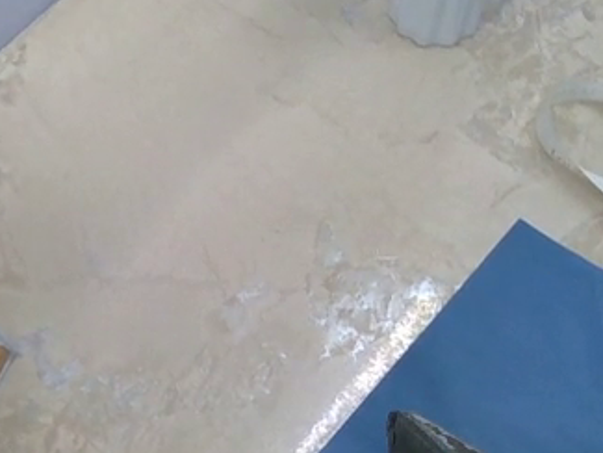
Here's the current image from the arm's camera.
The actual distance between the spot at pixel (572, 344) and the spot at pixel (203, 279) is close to 278 mm.
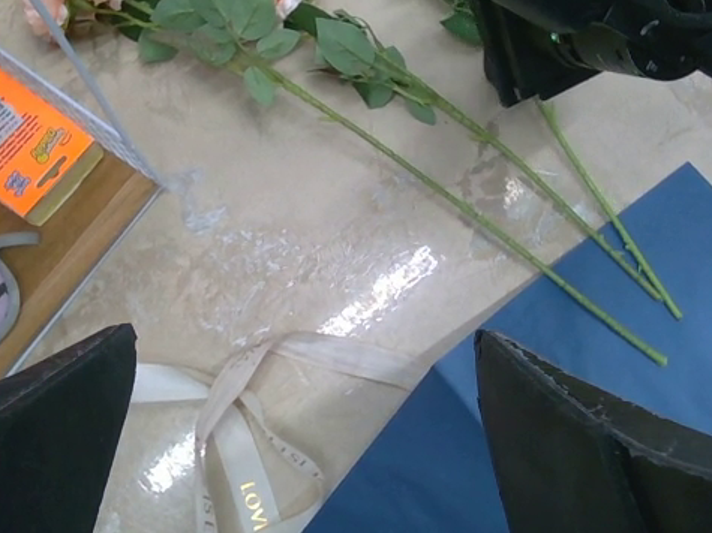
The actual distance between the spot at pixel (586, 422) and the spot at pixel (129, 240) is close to 401 mm.
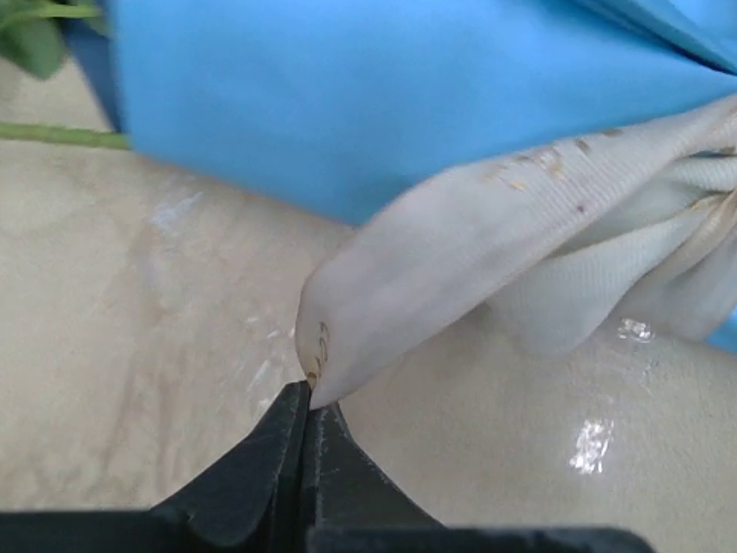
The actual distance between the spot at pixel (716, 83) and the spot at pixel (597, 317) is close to 46 mm.
